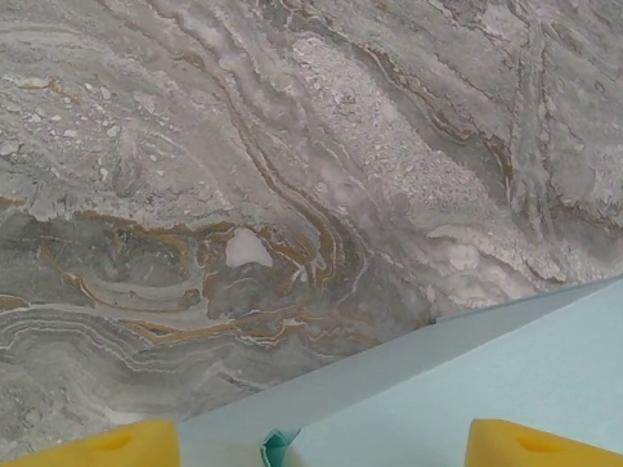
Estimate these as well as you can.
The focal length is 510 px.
The estimated depth of the box at [475, 386] from the camera is 11.7 cm.
Between the surface at [175, 175] and the box at [475, 386], the distance is 14.8 cm.
For the surface at [16, 381] versus the surface at [291, 313], the deeper object is the surface at [291, 313].
In camera coordinates, the surface at [563, 30] has a depth of 43.3 cm.
